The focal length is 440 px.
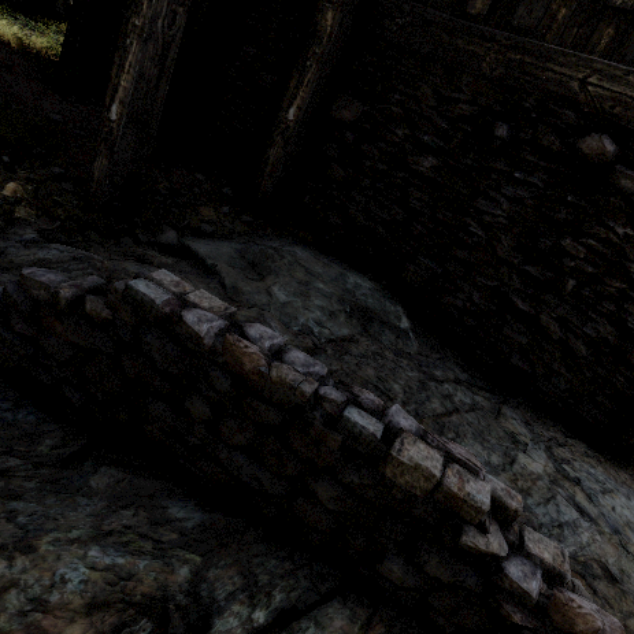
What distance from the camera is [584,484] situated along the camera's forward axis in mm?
3376

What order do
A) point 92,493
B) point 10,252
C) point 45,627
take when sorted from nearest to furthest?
point 45,627 → point 92,493 → point 10,252

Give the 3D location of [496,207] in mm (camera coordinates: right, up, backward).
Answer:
(1863, 1129, -4374)

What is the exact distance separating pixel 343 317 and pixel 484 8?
328cm

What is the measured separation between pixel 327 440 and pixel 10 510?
1278 mm

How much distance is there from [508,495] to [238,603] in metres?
1.21

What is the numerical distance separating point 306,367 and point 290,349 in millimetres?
124

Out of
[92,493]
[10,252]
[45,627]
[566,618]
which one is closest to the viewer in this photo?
[45,627]

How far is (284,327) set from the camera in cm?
357

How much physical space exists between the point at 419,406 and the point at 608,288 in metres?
2.17

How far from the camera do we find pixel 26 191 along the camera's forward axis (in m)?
3.95

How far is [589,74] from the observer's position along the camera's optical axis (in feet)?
12.2

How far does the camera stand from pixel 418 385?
373 centimetres

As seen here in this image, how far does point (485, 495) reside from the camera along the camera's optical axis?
5.52 feet

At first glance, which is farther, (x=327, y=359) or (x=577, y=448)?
(x=577, y=448)

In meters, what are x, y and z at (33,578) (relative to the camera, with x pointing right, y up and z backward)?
(-0.98, -0.91, -1.63)

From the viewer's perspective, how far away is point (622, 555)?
114 inches

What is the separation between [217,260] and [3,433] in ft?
7.47

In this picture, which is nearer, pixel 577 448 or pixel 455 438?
pixel 455 438

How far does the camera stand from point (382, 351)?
4.04 m

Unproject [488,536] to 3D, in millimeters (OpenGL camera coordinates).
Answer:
(690, -875, -1720)

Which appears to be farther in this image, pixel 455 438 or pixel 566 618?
pixel 455 438

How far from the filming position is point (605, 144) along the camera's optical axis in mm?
3673
